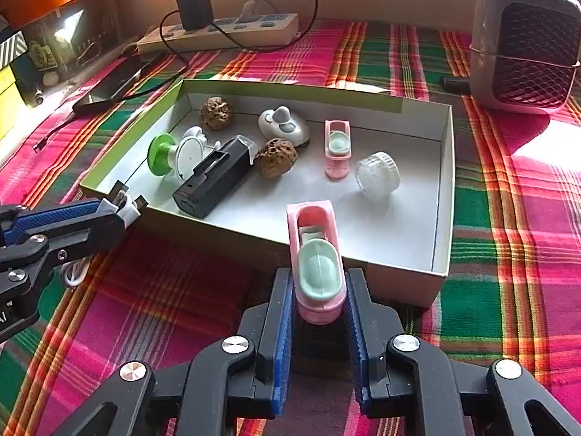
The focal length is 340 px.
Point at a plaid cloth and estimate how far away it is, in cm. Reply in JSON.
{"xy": [570, 278], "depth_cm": 16.5}
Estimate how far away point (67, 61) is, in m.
0.445
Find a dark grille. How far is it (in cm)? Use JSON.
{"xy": [531, 31], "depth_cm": 22.1}
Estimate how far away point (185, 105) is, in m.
0.301
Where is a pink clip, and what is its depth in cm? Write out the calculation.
Location: (316, 261)
Edges: (292, 266), (341, 259)
Span in pixels = sqrt((341 - 292)^2 + (266 - 259)^2) = 49 px
Physical span ≈ 1.7 cm
Distance = focal length * physical span / span in pixels = 340 * 1.7 / 49 = 11.8 cm
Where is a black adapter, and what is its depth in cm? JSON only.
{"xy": [194, 1], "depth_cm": 41.1}
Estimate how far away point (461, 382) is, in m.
0.067
